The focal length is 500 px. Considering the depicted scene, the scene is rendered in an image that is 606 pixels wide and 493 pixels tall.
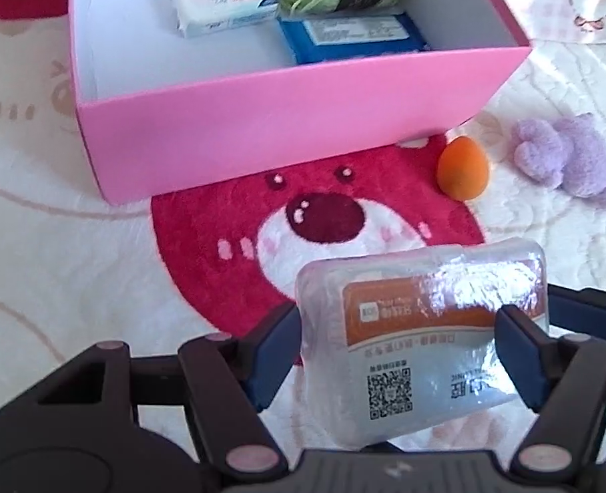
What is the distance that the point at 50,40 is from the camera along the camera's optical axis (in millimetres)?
336

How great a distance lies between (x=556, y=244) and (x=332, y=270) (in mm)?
294

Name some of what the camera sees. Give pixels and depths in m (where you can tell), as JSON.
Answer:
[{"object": "orange sponge", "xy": [462, 170], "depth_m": 0.346}, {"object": "white packet", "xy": [224, 3], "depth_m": 0.352}, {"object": "clear plastic case", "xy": [424, 341]}, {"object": "blue packet", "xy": [354, 37], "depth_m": 0.369}, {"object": "purple plush", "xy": [571, 160], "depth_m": 0.367}, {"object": "pink box", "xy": [291, 120], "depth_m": 0.283}]

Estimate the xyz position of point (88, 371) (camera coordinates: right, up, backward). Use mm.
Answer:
(-44, -25, -91)

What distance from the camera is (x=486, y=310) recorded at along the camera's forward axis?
0.480ft

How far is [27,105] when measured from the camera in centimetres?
31.5

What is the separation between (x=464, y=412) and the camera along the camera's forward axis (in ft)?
0.476

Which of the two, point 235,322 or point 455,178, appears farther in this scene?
point 455,178

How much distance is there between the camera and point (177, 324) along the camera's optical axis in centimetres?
28.6

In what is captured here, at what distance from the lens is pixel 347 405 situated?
0.454ft

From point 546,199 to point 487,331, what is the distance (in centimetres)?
28.6

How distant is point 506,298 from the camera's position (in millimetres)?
149

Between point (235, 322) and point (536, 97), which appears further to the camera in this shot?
point (536, 97)

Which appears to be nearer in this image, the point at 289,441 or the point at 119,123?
the point at 119,123

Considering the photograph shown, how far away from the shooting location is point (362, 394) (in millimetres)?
139

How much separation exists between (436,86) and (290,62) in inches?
4.88

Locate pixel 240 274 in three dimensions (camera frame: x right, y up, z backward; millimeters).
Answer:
(-39, -17, -307)

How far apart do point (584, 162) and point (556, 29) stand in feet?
0.611
